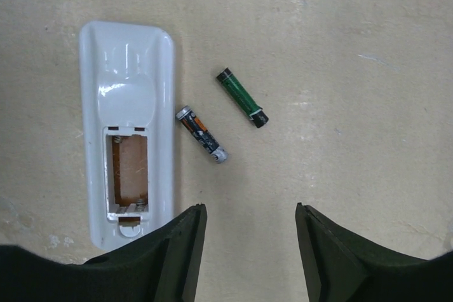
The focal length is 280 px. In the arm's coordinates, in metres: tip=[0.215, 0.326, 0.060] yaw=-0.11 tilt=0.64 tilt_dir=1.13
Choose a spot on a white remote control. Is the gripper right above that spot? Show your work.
White remote control: at (129, 92)
Going straight down, the gripper lands at: (235, 176)
Offset right in the image ~ -0.061 m
Offset up in the image ~ 0.057 m
Image right, in the arm's axes = (cos(yaw), sin(yaw)) = (cos(-0.11), sin(-0.11)) = (0.994, -0.110)
Image up, in the arm's axes = (-sin(yaw), cos(yaw)) = (0.110, 0.994)
Move = offset right * image right + offset up * image up = -0.061 * (0.994, -0.110) + 0.057 * (0.110, 0.994) = (-0.054, 0.063) m
Goal = tip + move = (0.215, 0.326) + (-0.054, 0.063) = (0.161, 0.389) m
Length of the move = sqrt((-0.054)**2 + 0.063**2) = 0.083 m
Lined up (within 0.02 m)? 0.083 >= 0.02, so no
